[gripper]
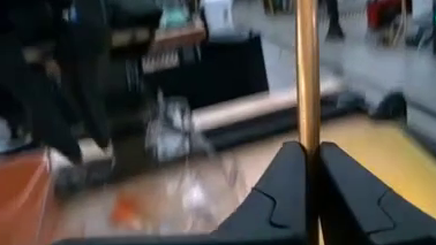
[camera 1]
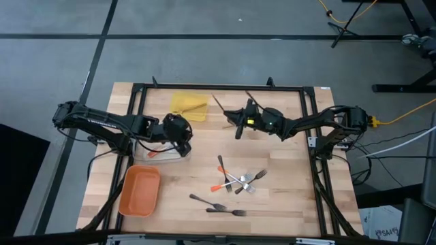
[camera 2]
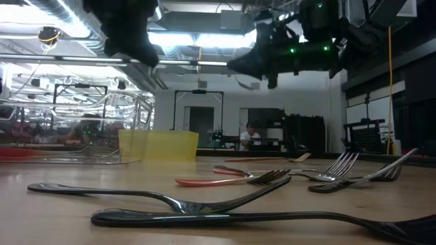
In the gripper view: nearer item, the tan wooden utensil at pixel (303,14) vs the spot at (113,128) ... the tan wooden utensil at pixel (303,14)
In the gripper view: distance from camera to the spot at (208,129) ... 632 mm
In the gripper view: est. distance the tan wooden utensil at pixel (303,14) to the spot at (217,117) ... 614 mm
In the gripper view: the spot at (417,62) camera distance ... 3091 mm
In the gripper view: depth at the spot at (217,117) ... 714 mm
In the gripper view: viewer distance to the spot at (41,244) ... 451 mm
